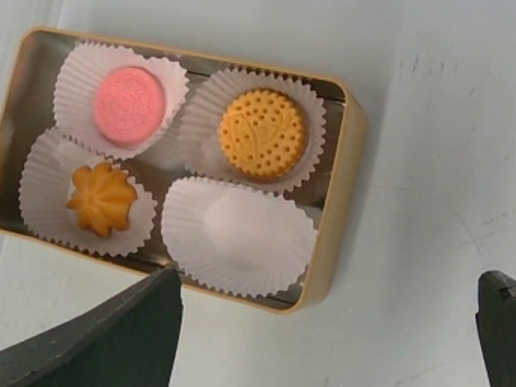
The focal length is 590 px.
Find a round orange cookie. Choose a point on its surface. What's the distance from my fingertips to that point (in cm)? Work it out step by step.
Where the fingertips would meet: at (326, 282), depth ≈ 14.9 cm
Round orange cookie: at (262, 133), depth ≈ 31.6 cm
Ahead = object depth − fingertip depth = 31.6 − 14.9 = 16.7 cm
Right of the fingertips ≈ -3.6 cm
Down from the fingertips ≈ -6.1 cm
Distance = √(ahead² + right² + down²) = √(16.7² + (-3.6)² + (-6.1)²) = 18.1 cm
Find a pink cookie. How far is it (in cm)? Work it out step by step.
Pixel: (130, 100)
Edges: (129, 67), (129, 145)
Size in the image = 145 − 67 = 78 px
Actual size ≈ 4.5 cm
Depth = focal length × actual size ÷ size in the image = 590 × 4.5 ÷ 78 = 34.0 cm
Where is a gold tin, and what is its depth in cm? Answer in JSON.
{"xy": [322, 196], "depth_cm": 29.8}
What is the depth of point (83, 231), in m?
0.34
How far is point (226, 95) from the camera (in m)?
0.32
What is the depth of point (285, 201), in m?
0.30
